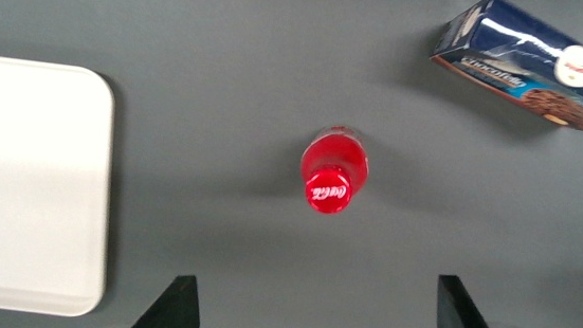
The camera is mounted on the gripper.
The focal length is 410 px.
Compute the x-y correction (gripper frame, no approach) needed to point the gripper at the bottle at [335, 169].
0.7 cm right, 2.5 cm up
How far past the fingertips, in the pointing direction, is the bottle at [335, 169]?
9.7 cm
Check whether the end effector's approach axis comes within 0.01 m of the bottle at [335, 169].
No
